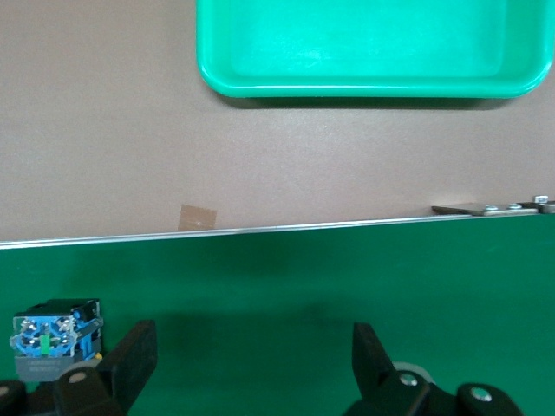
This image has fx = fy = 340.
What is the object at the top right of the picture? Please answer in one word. Tray
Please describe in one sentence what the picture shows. The picture shows a beige surface holding a green plastic tray above a darker green surface, with a small blue and black component at the lower left and black gripper fingers along the bottom edge.
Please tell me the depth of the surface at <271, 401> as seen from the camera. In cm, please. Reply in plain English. Looks like 21.1 centimeters.
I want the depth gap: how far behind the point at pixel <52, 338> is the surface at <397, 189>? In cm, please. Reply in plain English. About 8.1 centimeters.
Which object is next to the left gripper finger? The small blue and black component
